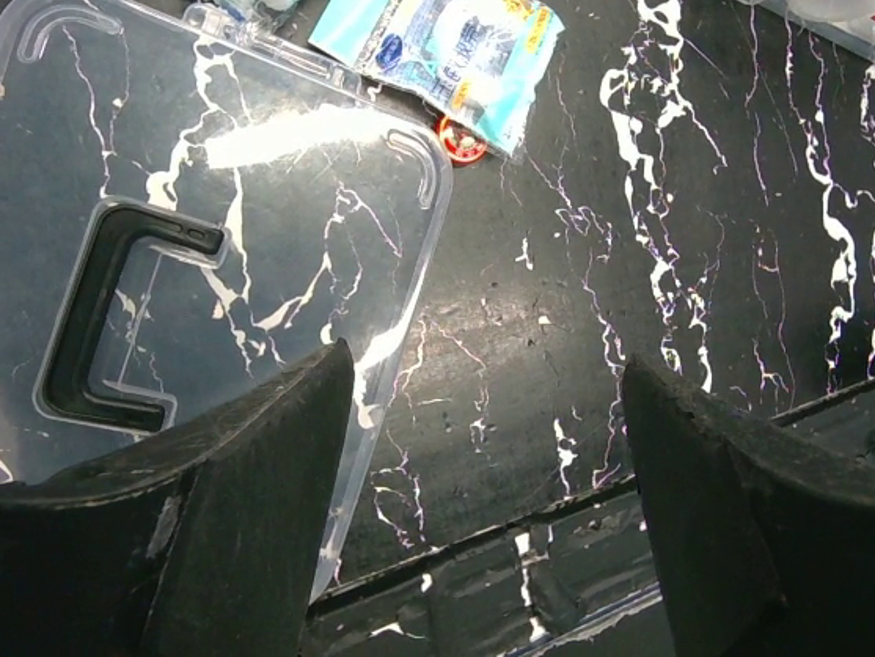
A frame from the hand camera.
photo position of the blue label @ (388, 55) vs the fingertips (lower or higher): higher
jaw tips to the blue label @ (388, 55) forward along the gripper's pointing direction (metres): 0.16
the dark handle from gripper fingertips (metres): 0.15
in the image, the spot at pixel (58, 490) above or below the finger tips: below
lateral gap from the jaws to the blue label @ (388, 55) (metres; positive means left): 0.04
